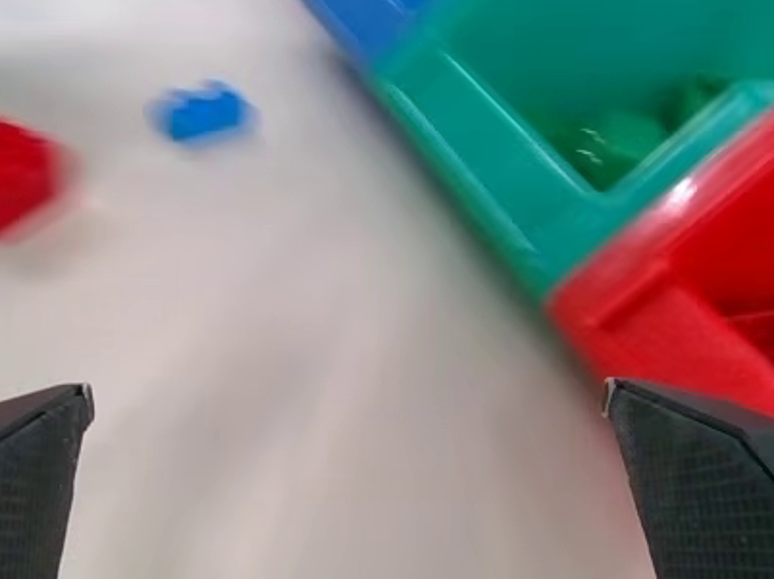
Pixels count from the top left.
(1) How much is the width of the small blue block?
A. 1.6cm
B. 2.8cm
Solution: A
